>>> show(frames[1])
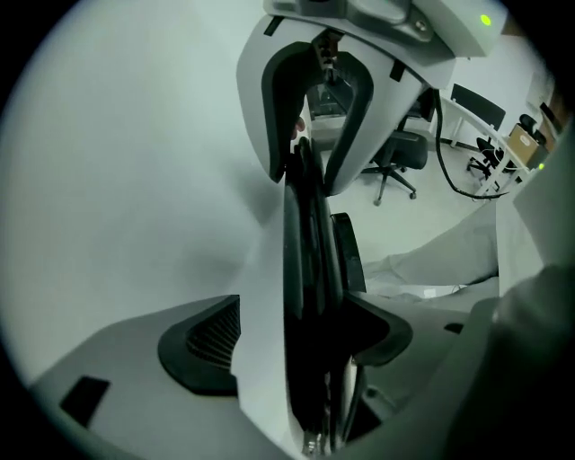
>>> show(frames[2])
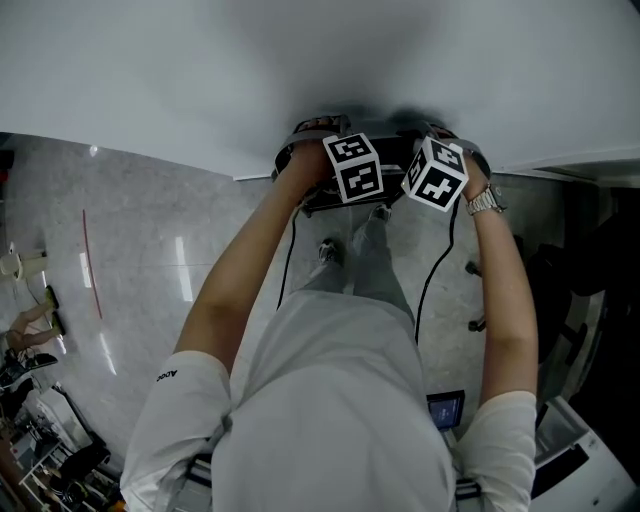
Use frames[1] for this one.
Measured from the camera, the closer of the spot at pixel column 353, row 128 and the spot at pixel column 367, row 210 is the spot at pixel column 353, row 128.
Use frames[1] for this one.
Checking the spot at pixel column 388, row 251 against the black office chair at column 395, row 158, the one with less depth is the black office chair at column 395, row 158.
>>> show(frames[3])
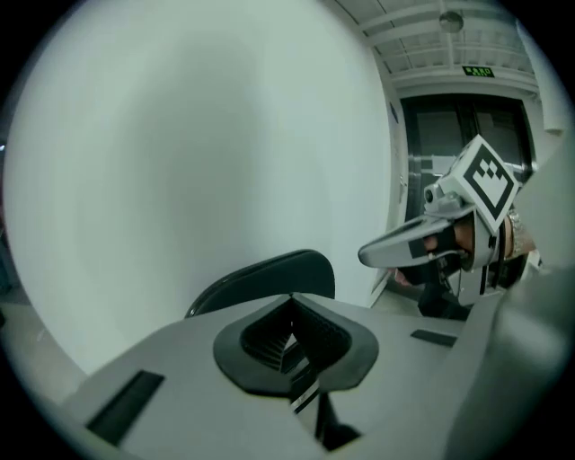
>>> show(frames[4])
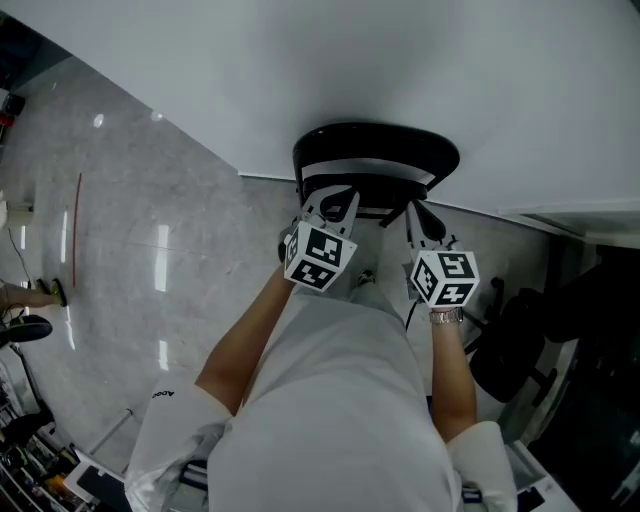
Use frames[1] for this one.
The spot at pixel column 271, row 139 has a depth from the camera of 8.3 cm.
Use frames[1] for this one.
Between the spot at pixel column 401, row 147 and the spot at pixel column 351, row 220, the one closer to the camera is the spot at pixel column 401, row 147.
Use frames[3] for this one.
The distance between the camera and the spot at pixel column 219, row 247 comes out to 23.0 cm.
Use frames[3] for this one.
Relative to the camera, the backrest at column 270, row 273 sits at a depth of 27.8 cm.
